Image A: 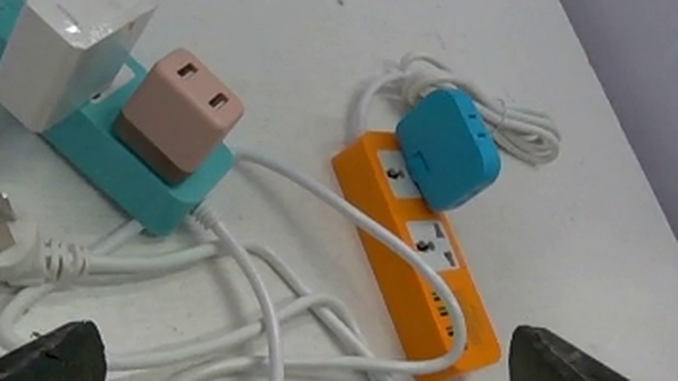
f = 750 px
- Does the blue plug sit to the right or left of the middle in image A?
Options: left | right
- right
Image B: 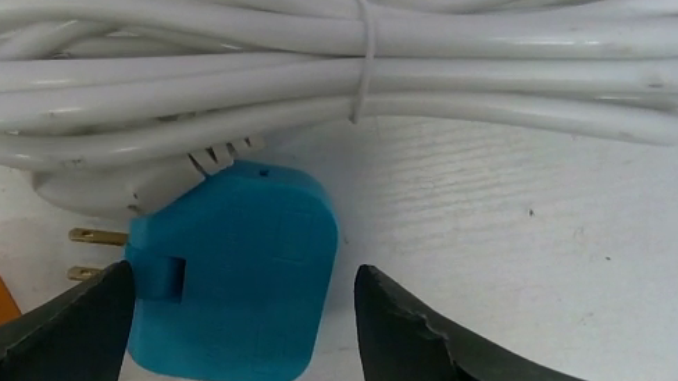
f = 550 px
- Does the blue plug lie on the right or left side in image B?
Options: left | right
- left
